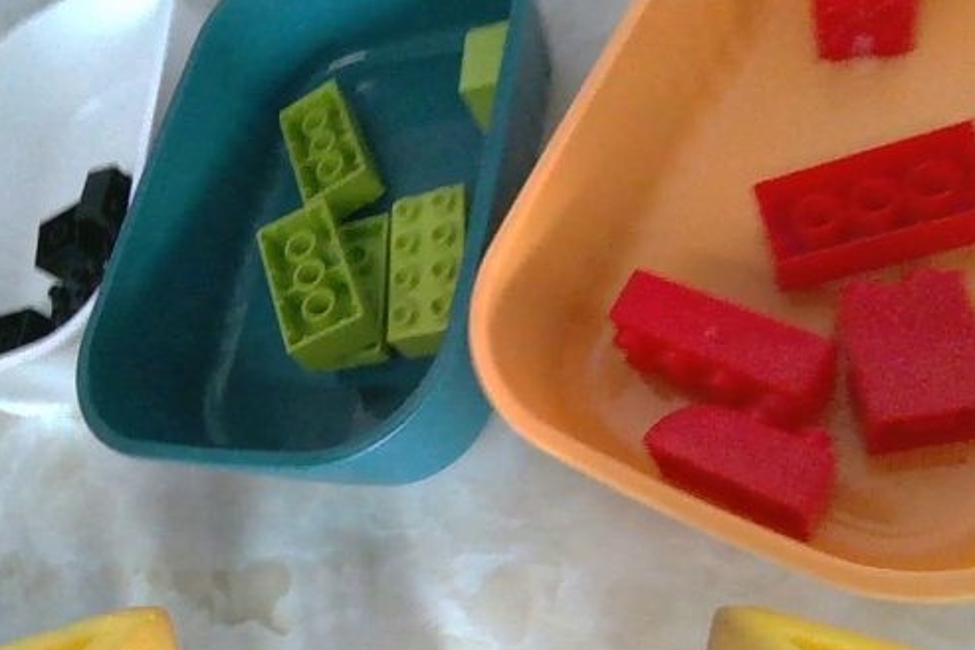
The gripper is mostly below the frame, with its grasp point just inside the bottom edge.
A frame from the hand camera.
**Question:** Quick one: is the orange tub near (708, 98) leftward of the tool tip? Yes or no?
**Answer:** No

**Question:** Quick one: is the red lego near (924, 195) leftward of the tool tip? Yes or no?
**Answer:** No

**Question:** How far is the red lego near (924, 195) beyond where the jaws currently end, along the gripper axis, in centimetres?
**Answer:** I'd say 15.7 centimetres.

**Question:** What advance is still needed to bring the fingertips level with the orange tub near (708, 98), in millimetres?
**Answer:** Around 236 millimetres to go.

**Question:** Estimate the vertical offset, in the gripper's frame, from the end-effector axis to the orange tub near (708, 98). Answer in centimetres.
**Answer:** Shift 3.2 centimetres up.

